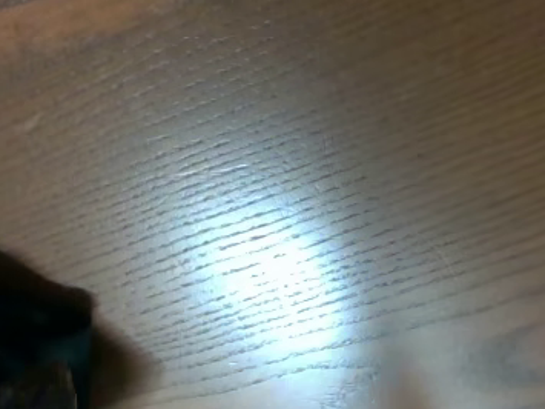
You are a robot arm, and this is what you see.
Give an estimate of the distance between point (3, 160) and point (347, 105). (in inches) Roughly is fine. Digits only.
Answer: 5
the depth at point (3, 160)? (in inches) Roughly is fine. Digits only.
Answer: 8
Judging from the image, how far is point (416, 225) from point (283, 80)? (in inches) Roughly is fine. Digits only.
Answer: 3
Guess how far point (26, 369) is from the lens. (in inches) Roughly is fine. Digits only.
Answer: 9
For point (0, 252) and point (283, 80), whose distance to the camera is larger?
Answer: point (0, 252)
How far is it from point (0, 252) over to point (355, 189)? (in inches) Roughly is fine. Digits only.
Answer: 6
